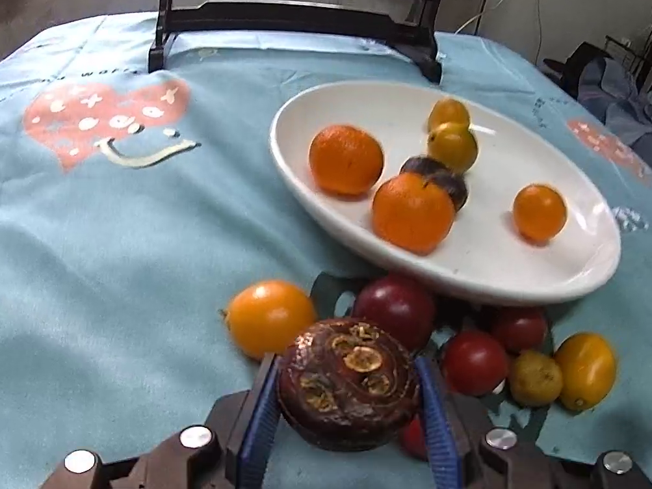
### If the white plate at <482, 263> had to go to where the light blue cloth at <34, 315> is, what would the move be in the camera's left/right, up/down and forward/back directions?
23.3 centimetres left / 2.6 centimetres down / 7.6 centimetres back

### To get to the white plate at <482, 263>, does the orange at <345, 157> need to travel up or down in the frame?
Down

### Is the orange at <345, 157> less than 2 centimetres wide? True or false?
False

